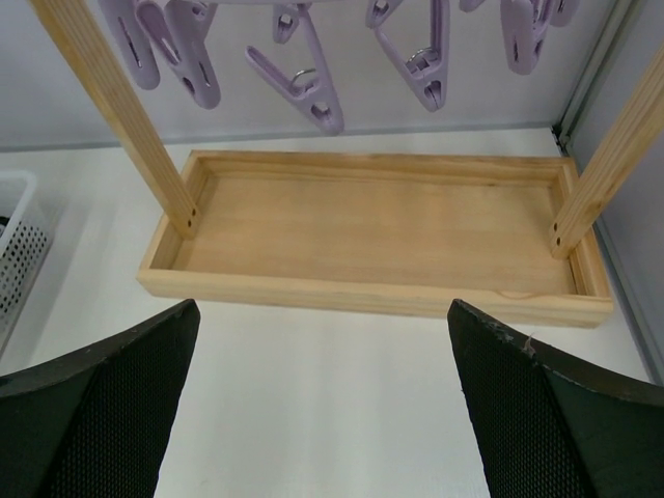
Which is farther out, the surface at column 583, row 332 or the surface at column 447, row 176? surface at column 447, row 176
Which is farther out, the surface at column 620, row 478 or the surface at column 453, row 469? surface at column 453, row 469
Which is farther out, the surface at column 25, row 348 or the surface at column 185, row 449? surface at column 25, row 348
Depth estimate for the surface at column 213, row 377, please. In cm, please. 48.7
Distance, the surface at column 620, row 478 to the surface at column 453, row 469? In cm, please. 40.1
Not the pixel distance, the real one: how far is the surface at column 447, row 176 from the surface at column 583, row 332? In cm, please. 27.6
What's the straight distance from the surface at column 213, row 377 over to the surface at column 25, row 348? In cm, please. 26.4
